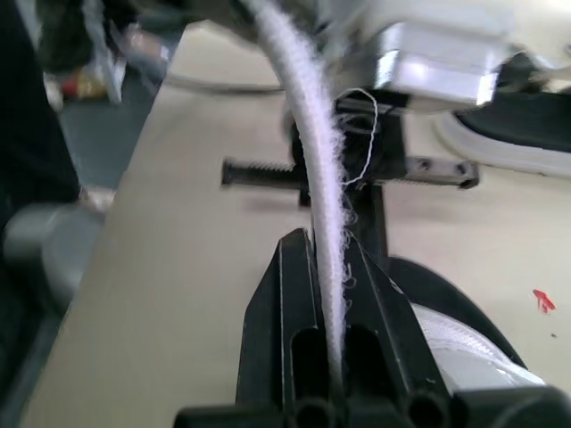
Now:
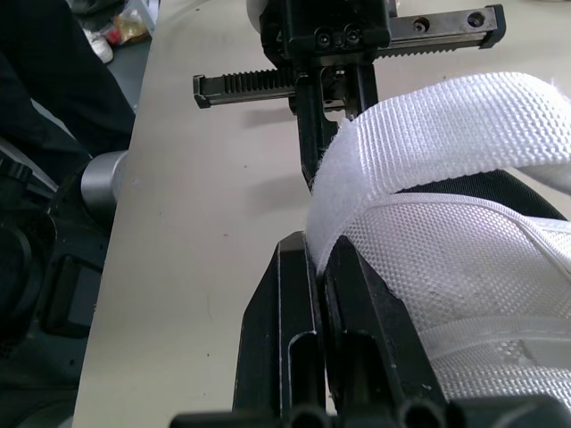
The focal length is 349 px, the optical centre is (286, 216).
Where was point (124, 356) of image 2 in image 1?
out of view
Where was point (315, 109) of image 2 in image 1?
hidden
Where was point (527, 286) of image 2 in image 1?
hidden
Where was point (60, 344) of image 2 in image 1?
out of view
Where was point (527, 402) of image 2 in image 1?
on the gripper
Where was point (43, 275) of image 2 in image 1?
out of view
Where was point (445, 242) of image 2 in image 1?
hidden
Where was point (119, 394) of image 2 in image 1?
out of view
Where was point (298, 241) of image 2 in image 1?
on the gripper
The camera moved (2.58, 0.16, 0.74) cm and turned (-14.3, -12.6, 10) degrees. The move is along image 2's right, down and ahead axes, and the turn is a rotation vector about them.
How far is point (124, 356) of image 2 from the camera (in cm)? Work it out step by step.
In image 1: out of view, so can't triangulate
Depth ≈ 16.0 cm
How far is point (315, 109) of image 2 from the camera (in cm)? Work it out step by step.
In image 1: hidden, so can't triangulate
Depth ≈ 12.9 cm
